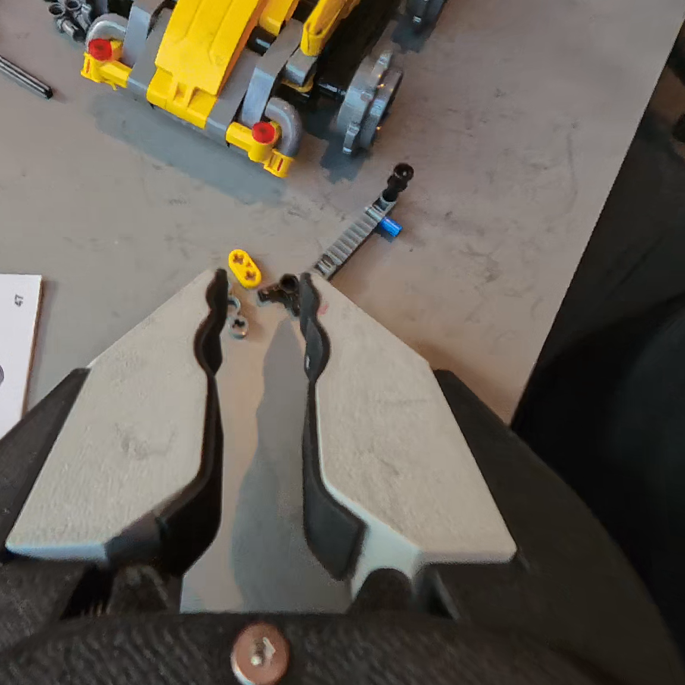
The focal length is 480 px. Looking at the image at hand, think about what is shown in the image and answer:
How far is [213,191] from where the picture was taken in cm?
18.1

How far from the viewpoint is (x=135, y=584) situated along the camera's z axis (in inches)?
2.24

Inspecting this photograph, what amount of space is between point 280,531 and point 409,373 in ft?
0.284

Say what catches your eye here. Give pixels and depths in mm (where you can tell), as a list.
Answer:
- black connector [278, 291]: 172 mm
- small grey connector [238, 322]
- grey table [127, 207]: 170 mm
- grey toothed bar [349, 238]: 184 mm

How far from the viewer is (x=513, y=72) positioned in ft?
0.780

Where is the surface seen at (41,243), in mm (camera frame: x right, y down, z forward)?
(-110, -37, 158)

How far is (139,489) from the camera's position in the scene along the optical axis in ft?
0.224

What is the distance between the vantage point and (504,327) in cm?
19.8

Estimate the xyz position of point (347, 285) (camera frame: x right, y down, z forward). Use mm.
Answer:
(0, -22, 185)

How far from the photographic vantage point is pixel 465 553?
0.225 ft

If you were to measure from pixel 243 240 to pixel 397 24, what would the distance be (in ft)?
0.454

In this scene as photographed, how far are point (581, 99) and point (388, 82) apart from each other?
0.120m

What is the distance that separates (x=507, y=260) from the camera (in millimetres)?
207

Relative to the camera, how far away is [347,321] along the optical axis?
10.9 centimetres

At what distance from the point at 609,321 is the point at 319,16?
0.246 metres
